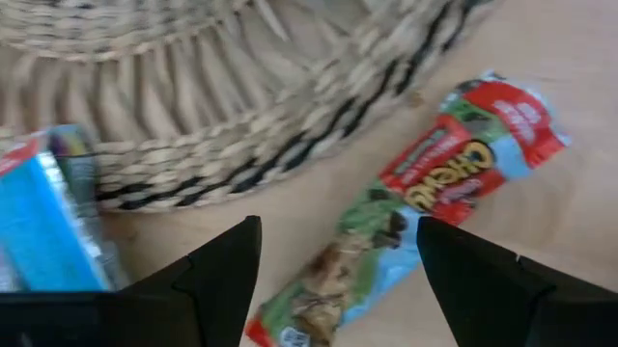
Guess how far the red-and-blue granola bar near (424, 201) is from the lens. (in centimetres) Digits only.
11
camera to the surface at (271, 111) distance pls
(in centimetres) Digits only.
12
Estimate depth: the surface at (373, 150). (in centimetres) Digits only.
12
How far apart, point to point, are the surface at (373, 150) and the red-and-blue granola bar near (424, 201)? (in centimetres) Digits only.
3
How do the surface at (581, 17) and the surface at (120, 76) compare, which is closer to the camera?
surface at (581, 17)
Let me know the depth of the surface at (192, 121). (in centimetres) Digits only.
13
